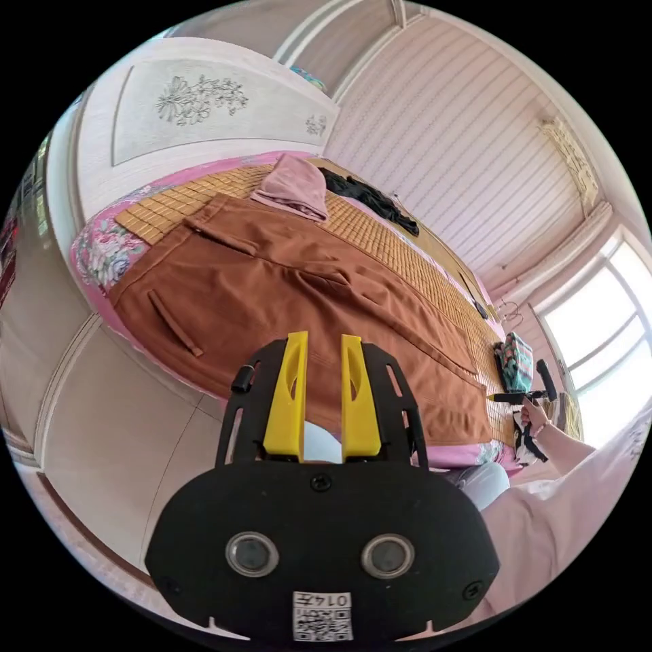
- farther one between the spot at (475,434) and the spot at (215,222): the spot at (475,434)
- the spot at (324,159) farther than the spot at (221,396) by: 1.048 meters
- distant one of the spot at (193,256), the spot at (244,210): the spot at (244,210)
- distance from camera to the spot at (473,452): 0.403 meters
